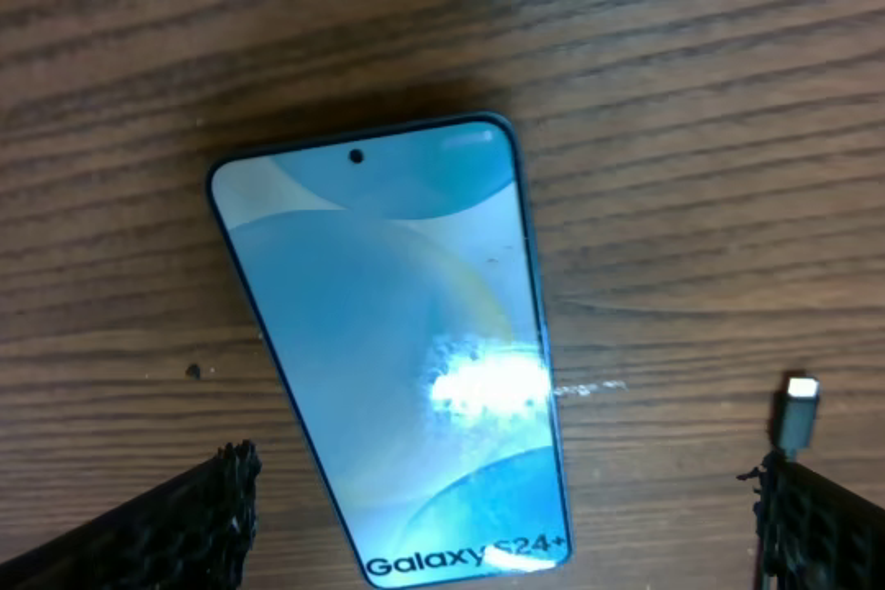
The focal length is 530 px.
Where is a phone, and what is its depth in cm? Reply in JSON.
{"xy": [374, 218], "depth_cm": 12.0}
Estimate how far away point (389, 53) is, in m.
0.121
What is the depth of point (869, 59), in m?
0.129
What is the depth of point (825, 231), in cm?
14.9
